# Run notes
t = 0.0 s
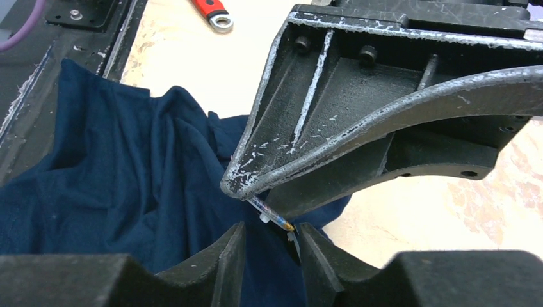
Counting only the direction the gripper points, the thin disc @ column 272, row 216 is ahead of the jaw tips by 0.8 cm.
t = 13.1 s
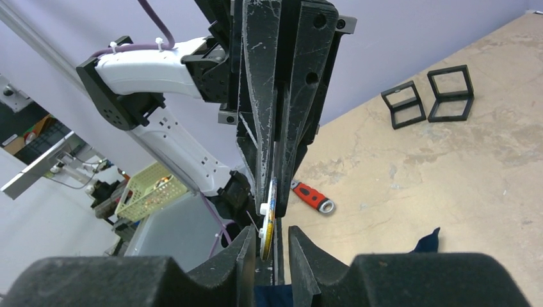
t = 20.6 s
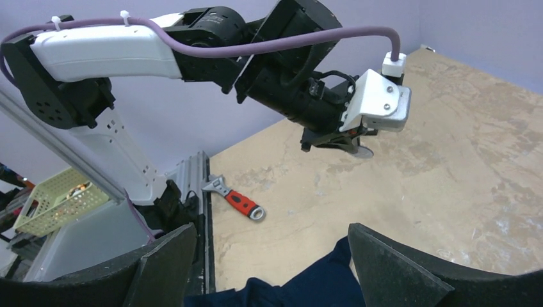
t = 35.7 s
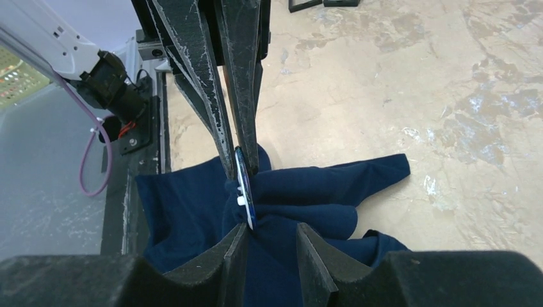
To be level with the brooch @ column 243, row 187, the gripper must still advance 0.7 cm.
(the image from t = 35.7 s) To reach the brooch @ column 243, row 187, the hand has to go left.
